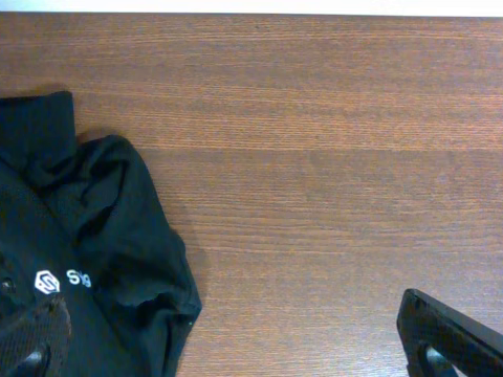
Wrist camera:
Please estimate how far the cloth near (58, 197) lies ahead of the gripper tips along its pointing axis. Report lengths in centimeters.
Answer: 18.2 centimeters.
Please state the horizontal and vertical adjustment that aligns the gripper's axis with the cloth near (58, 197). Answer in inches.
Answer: Left 5.9 inches and down 2.4 inches.
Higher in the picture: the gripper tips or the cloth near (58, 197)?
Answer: The cloth near (58, 197).
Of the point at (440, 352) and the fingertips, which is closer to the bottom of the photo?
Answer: The point at (440, 352).
